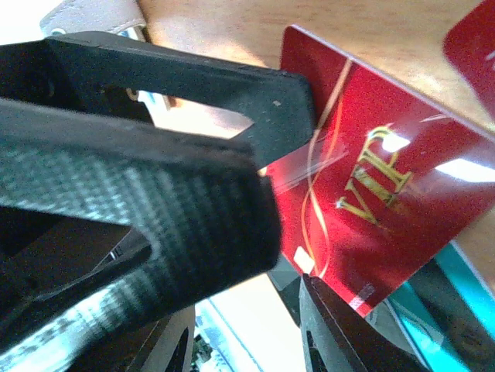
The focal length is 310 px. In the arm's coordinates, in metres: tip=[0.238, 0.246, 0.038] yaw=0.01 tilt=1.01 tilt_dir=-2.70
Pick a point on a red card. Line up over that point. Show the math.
Red card: pixel (401, 176)
Going straight down, the gripper lands at: (312, 248)
Offset right in the picture: about 0.015 m
Offset up in the picture: about 0.048 m
Picture right, in the arm's axes = (cos(yaw), sin(yaw)) = (cos(0.01), sin(0.01)) = (1.000, 0.010)
Picture up, in the arm's axes = (-sin(yaw), cos(yaw)) = (-0.010, 1.000)
Move = offset right * picture right + offset up * picture up = 0.015 * (1.000, 0.010) + 0.048 * (-0.010, 1.000) = (0.015, 0.048) m
Goal = tip + move = (0.238, 0.246) + (0.015, 0.048) = (0.253, 0.294) m
Distance to move = sqrt(0.015^2 + 0.048^2) = 0.050 m
Lined up before the move (within 0.02 m)? 0.050 >= 0.02, so no
